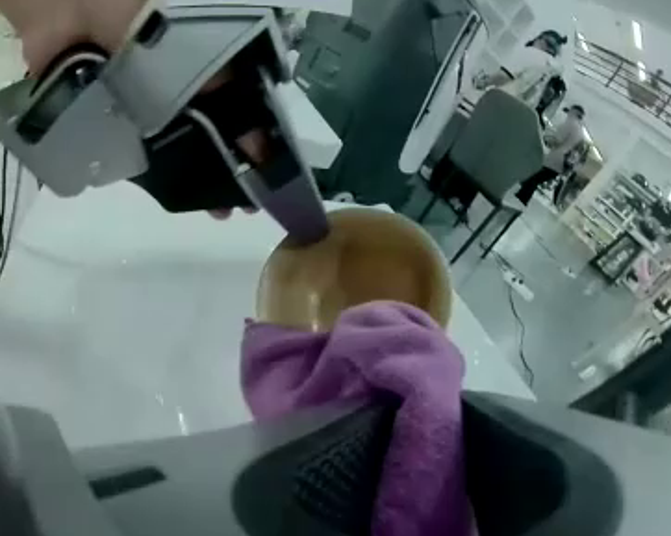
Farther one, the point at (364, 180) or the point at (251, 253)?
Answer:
The point at (364, 180).
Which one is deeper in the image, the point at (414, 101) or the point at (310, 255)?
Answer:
The point at (414, 101).
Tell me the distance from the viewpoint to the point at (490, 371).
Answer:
23.2cm.
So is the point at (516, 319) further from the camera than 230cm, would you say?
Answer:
Nope.
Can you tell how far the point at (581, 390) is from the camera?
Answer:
93.8cm.
